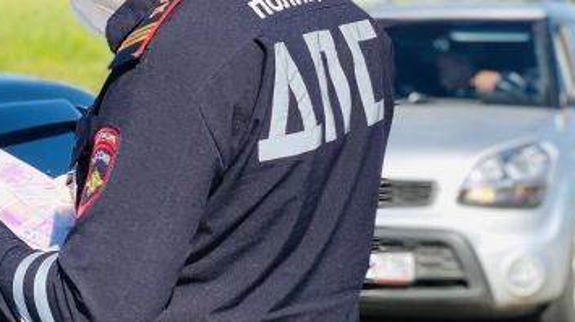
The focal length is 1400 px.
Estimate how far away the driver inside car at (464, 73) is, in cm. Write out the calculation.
Opposite edges: (436, 62), (497, 88)
True span ≈ 37.9 cm
Span in the image = √((497 − 436)² + (88 − 62)²) = 66 px
Depth = focal length × true span ÷ span in the image = 1400 × 37.9 ÷ 66 = 803.9 cm
